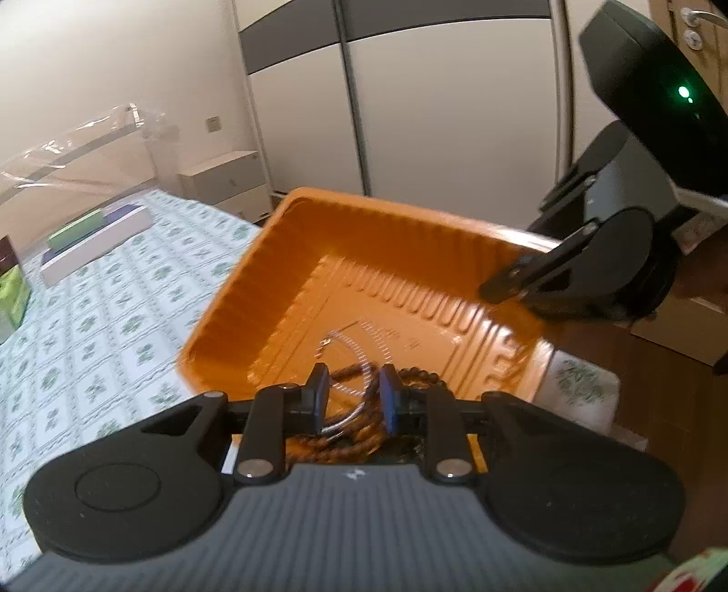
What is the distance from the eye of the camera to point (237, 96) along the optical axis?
1702 mm

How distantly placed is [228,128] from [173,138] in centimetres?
35.6

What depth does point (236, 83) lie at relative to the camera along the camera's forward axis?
65.32 inches

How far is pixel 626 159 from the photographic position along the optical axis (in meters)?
0.105

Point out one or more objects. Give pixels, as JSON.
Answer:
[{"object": "bead strings", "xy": [359, 423]}]

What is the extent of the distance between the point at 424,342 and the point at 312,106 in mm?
1489

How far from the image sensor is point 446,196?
118.3cm

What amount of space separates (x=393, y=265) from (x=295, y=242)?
0.099m

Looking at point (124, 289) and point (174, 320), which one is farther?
point (124, 289)

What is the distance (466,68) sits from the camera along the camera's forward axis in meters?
0.845

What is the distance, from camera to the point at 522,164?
0.903m

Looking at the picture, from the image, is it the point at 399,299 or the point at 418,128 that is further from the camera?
the point at 418,128

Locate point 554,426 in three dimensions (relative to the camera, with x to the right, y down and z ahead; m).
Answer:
(0.050, 0.034, 0.069)

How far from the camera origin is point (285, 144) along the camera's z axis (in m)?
1.700

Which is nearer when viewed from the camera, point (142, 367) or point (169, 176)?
point (142, 367)

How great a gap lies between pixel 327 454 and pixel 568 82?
99.3cm

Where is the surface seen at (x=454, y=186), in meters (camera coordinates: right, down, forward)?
(0.353, -0.365, 1.134)

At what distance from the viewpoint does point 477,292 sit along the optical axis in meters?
0.227
